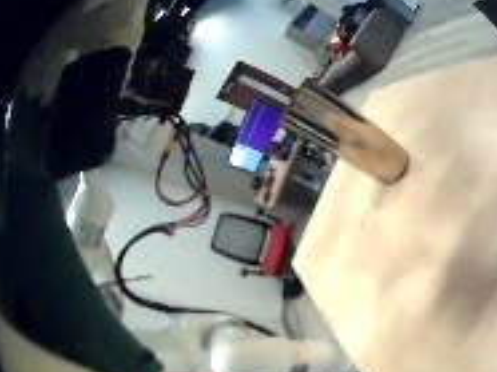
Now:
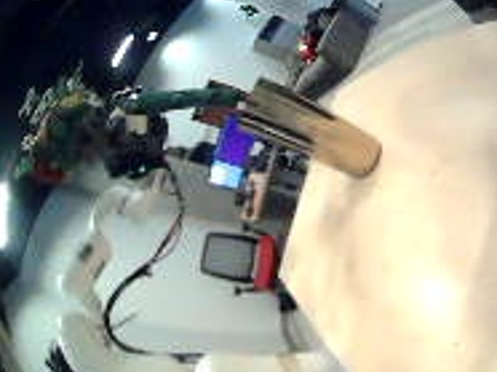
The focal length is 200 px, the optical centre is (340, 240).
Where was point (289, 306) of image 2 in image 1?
[290, 293]
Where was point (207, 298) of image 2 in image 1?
[213, 275]
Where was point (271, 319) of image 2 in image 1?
[273, 304]
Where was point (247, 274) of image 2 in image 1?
[255, 257]
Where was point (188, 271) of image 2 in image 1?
[198, 247]
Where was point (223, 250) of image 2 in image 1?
[235, 231]
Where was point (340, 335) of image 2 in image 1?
[349, 328]
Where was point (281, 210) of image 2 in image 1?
[297, 199]
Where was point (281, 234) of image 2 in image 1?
[294, 222]
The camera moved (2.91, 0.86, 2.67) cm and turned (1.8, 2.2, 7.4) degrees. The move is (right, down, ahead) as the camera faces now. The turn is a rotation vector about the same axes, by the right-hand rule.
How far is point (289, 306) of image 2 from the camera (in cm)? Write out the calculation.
Match in image 1: (290, 293)
Lens distortion: small
Corrected for the turn = (290, 293) rotated by (-1.8, -2.2, -7.4) degrees = (289, 307)
Parallax in y = 307 - 306 = 1 px, too small to triangulate
Depth by eye ~ 204.2 cm
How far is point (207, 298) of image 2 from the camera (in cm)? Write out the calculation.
Match in image 1: (213, 275)
Lens distortion: too large to triangulate
Depth by eye ~ 170.6 cm
